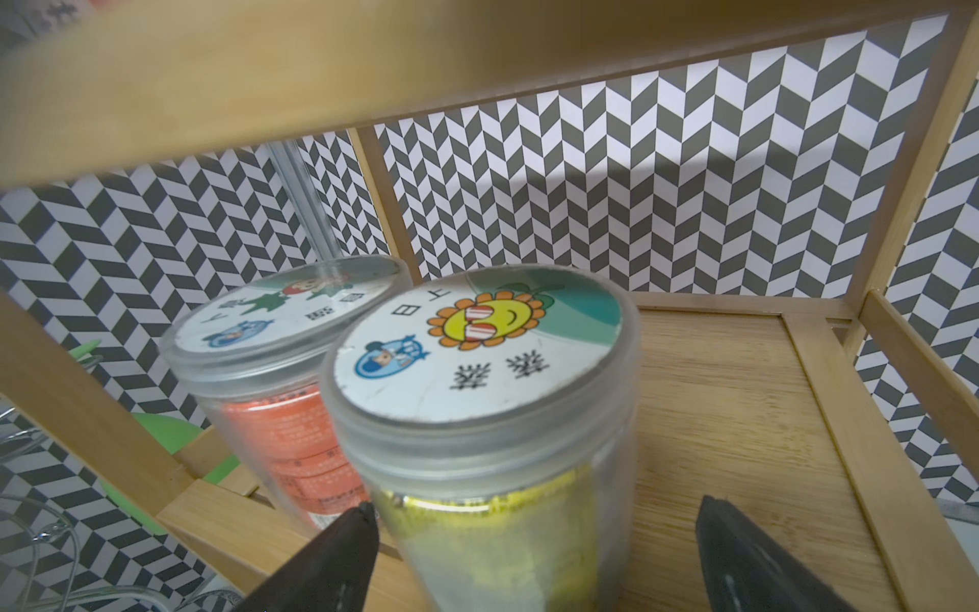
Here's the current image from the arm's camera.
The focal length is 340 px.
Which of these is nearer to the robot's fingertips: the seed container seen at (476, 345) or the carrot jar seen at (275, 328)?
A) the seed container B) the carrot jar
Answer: A
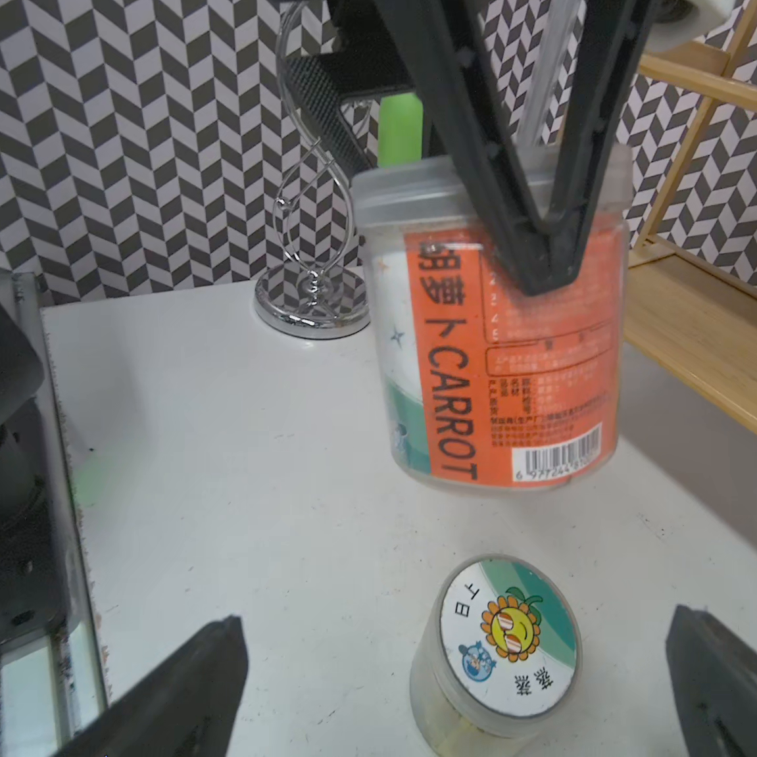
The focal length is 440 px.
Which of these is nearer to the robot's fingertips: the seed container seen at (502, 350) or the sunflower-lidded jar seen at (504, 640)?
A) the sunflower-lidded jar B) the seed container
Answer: B
